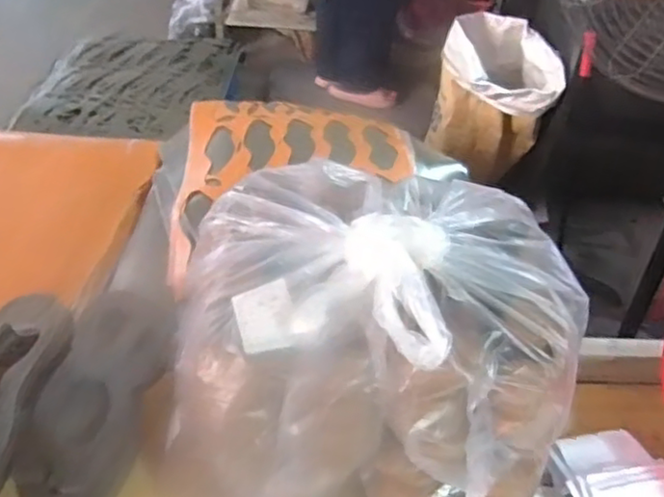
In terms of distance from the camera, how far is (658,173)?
6.921 feet

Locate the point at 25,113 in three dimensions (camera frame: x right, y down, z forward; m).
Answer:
(-1.031, -0.459, 2.318)

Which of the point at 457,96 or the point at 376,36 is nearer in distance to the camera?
the point at 457,96

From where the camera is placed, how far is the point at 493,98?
2.177 m

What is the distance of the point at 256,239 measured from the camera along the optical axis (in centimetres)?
68.9

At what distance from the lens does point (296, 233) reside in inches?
26.93

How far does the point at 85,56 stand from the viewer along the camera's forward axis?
8.929 ft

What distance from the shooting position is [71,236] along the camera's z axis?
166.0 cm

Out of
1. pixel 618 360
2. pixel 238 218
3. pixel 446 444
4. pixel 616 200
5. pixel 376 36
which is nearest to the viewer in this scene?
pixel 446 444

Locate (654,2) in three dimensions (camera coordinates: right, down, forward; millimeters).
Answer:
(552, -421, 1088)

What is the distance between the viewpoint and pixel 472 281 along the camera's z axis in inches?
25.22

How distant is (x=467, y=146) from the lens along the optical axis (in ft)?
7.773

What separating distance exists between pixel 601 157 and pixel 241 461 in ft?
6.512

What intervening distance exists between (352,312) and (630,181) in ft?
6.258

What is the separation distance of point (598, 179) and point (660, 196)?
0.704ft

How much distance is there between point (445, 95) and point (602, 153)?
22.79 inches

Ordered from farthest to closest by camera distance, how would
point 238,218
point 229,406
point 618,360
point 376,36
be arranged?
point 376,36
point 618,360
point 238,218
point 229,406

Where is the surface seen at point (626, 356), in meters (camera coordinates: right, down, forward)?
(0.416, 0.153, 0.916)

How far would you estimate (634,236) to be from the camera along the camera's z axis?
7.249 ft

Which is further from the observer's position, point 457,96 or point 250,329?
point 457,96

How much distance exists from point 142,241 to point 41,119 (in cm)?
93.6

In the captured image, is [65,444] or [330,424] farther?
[65,444]

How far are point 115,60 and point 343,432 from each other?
2.457 metres
